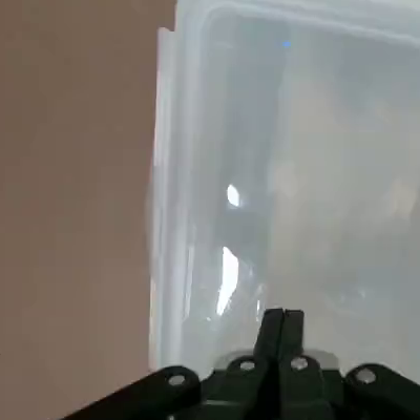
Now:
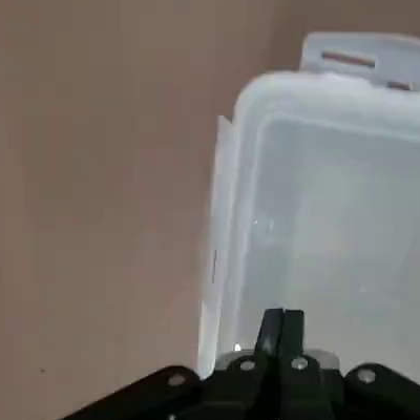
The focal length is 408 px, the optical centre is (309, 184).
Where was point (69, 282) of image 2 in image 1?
[18, 256]
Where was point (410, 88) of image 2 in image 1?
out of view
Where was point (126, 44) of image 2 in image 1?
out of view
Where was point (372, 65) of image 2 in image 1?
out of view
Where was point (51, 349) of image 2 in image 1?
[4, 331]
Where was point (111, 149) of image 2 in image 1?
[55, 95]
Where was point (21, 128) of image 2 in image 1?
out of view
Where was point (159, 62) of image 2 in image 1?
out of view
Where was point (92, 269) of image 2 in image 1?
[44, 240]
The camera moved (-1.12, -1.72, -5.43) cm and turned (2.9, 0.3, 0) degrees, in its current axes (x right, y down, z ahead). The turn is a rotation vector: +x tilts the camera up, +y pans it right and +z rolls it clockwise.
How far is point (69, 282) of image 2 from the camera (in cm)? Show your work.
Same point in image 1: (18, 256)
Lens distortion: small
With the camera's turn undone = (18, 256) rotated by (-2.9, -0.3, 0) degrees = (12, 278)
Shift in x = 12 - 69 = -57 px
Pixels from centre = 12 - 309 = -297 px
Depth = (focal length * move right - pixels from centre * move ahead) / shift = (408 * (-1.12) - (-297) * (-5.43)) / (-57) = (-456.96 - 1612.71) / (-57) = -2069.67 / (-57) = 36.3 cm
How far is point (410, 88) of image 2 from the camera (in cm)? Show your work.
Same point in image 1: out of view, so can't triangulate
Estimated depth: about 20.5 cm
